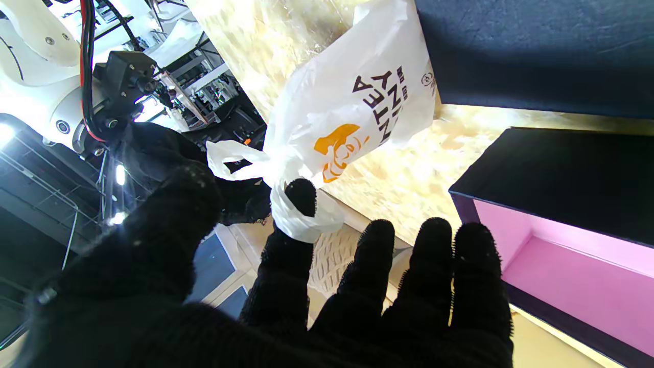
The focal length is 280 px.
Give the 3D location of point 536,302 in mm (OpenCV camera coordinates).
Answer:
(174, 94, 227)

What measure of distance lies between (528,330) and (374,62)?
45.3cm

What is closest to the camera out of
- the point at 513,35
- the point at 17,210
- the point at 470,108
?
the point at 513,35

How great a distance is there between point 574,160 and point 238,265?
67.7cm

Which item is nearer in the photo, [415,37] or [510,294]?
[415,37]

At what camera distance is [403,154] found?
1.180 ft

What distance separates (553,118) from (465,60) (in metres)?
0.072

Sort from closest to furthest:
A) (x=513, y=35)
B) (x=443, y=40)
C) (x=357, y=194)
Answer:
(x=513, y=35) < (x=443, y=40) < (x=357, y=194)

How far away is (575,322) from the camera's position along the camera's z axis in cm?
20.4

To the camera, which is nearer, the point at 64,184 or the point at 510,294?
the point at 510,294

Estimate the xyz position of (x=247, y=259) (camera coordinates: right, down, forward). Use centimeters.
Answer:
(-19.5, 17.8, 70.2)

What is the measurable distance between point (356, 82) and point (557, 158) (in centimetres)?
13.0

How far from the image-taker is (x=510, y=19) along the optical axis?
0.141 m

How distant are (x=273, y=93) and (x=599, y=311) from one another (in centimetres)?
57.9

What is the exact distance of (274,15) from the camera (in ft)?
1.230

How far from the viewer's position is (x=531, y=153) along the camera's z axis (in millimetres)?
180

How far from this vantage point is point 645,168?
0.135 meters

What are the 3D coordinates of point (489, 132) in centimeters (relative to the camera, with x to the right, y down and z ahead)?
(13.8, -4.7, 23.2)

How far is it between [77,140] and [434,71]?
1.060 ft

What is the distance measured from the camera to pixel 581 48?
127mm

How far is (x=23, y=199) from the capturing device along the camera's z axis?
353.8cm

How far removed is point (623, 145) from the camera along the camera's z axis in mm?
150

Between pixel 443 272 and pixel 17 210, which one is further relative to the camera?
pixel 17 210
